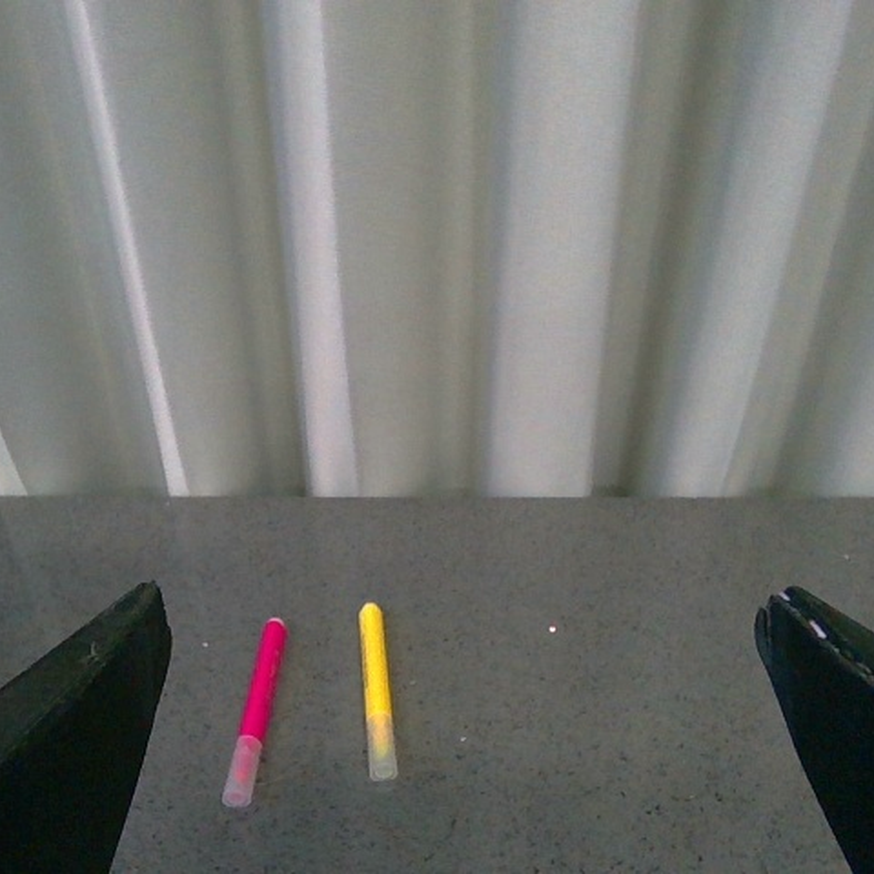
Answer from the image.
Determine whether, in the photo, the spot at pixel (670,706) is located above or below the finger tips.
The spot at pixel (670,706) appears below the finger tips in the photo.
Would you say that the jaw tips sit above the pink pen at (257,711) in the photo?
Yes.
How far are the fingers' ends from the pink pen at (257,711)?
It measures 0.371 m.
